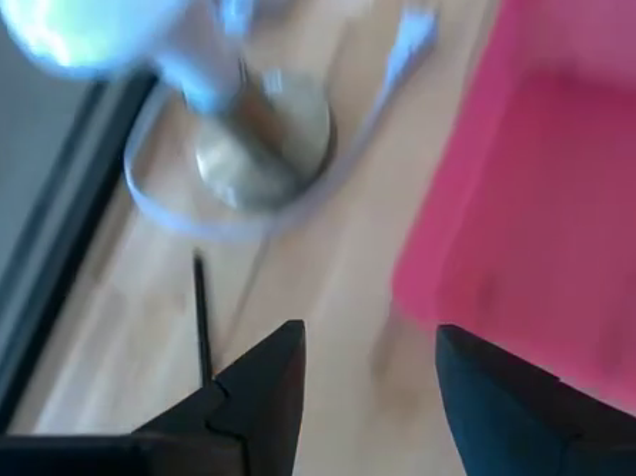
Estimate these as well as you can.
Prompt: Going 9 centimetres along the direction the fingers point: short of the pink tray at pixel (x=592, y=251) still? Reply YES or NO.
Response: YES

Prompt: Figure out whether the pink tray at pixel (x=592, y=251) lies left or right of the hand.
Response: right

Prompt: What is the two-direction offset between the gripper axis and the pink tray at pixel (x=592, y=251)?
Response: right by 13.1 centimetres / down by 2.4 centimetres

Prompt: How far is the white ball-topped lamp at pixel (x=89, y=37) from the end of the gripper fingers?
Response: 14.3 centimetres

